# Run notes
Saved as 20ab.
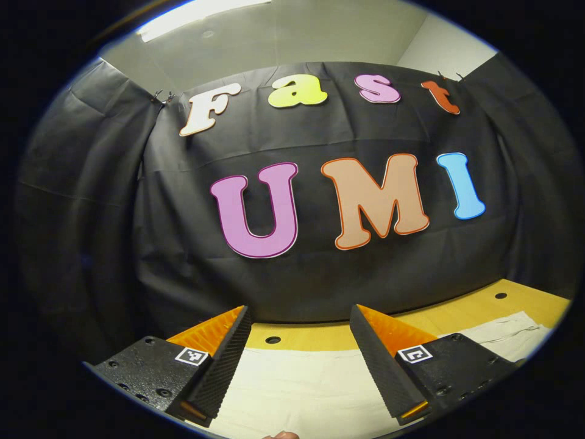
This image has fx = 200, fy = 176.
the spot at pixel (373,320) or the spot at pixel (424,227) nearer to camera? spot at pixel (373,320)
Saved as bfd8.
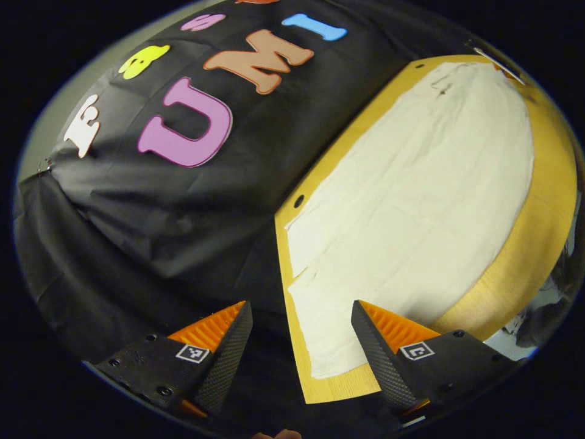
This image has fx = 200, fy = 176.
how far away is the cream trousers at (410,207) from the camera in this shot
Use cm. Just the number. 23.7
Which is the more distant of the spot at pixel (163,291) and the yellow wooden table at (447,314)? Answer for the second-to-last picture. spot at pixel (163,291)
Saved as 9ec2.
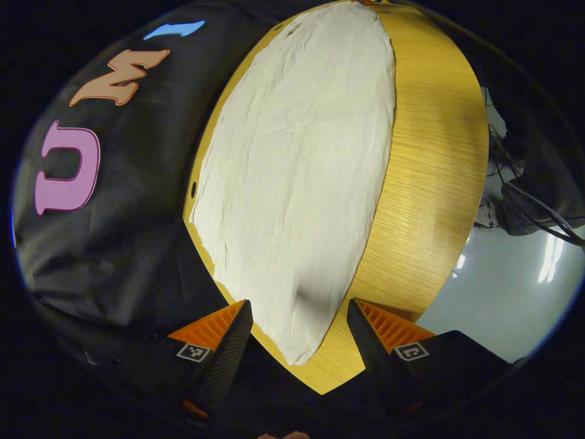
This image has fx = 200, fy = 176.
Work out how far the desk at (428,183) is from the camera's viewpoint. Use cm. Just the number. 9.5
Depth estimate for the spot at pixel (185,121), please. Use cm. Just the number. 49.4
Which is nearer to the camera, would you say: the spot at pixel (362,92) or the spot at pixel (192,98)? spot at pixel (362,92)
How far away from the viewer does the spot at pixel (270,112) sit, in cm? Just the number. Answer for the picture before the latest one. 52.2
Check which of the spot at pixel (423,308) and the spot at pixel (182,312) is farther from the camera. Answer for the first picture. spot at pixel (182,312)
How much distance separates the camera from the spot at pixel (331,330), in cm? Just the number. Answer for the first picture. 53.4
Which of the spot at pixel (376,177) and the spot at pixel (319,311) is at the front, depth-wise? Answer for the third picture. spot at pixel (376,177)
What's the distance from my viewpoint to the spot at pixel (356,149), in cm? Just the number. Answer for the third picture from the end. 54.1
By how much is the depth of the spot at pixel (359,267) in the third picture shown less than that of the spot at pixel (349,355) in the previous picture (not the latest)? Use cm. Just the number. 5.1
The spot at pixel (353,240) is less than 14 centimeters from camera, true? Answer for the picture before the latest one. No
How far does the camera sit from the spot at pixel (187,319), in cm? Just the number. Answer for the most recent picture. 56.9
